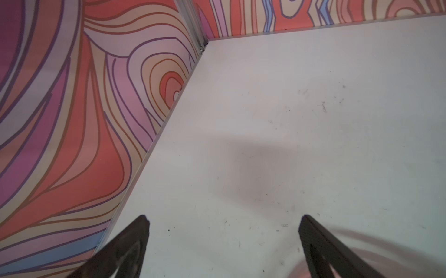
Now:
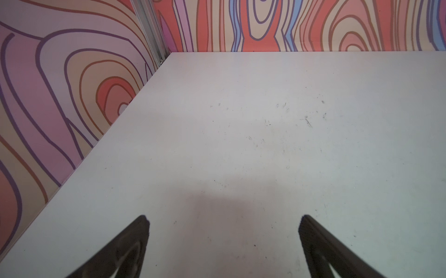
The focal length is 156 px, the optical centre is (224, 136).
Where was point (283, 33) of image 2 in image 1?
[318, 6]
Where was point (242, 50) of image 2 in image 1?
[274, 29]
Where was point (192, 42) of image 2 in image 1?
[226, 27]
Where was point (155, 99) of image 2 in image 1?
[199, 90]
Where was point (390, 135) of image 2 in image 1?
[402, 119]
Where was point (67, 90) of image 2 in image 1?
[143, 88]
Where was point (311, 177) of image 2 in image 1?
[315, 154]
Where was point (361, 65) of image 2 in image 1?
[402, 38]
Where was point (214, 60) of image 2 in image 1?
[247, 45]
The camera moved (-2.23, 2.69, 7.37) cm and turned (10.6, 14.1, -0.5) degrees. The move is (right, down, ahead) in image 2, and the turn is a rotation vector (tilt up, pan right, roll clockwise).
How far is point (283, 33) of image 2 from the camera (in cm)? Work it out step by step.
Match in image 1: (318, 6)
Lens distortion: small, but non-square pixels can throw off triangulation
Estimated depth ~ 36.7 cm
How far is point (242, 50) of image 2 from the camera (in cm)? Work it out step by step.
Match in image 1: (274, 29)
Lens distortion: small, but non-square pixels can throw off triangulation
Estimated depth ~ 41.0 cm
